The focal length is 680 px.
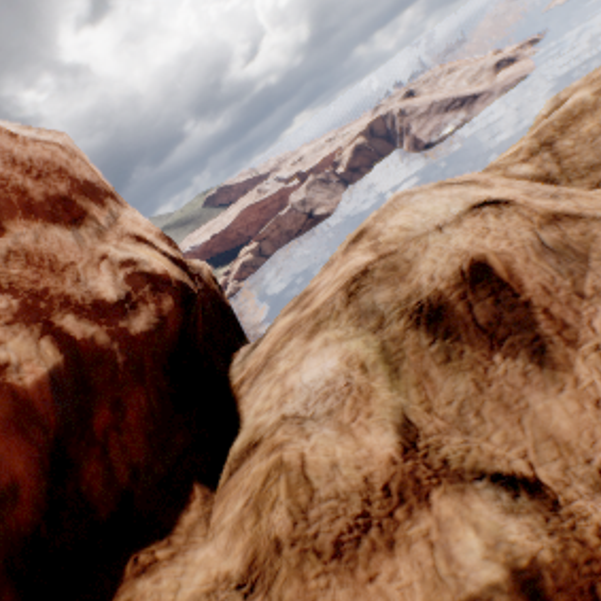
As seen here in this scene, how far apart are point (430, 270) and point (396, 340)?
0.66m

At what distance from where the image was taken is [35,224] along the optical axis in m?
4.70

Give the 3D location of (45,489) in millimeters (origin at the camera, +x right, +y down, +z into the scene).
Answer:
(-1297, 951, 3313)

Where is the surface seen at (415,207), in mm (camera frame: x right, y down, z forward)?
(969, -834, 6174)

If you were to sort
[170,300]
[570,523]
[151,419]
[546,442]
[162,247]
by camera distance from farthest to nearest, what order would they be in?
[162,247] > [170,300] > [151,419] > [546,442] > [570,523]

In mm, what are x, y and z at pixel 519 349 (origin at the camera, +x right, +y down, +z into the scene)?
(1304, 294, 4387)

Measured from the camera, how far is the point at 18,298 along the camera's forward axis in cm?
401

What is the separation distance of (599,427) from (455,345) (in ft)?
3.20

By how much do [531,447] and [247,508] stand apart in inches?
63.1

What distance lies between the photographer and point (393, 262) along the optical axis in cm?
549

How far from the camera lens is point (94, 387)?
13.1 feet

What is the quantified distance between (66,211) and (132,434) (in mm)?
2034

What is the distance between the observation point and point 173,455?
4226 mm

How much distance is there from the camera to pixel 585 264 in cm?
473

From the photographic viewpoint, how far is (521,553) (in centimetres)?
320

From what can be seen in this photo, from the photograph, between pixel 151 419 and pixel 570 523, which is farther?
pixel 151 419

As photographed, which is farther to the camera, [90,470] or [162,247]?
[162,247]

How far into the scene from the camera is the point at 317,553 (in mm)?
3291

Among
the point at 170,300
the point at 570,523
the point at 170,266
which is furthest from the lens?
the point at 170,266

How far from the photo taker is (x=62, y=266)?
15.0ft

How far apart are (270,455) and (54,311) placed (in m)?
1.63

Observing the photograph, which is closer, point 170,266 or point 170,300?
point 170,300

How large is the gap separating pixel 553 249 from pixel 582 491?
1752mm
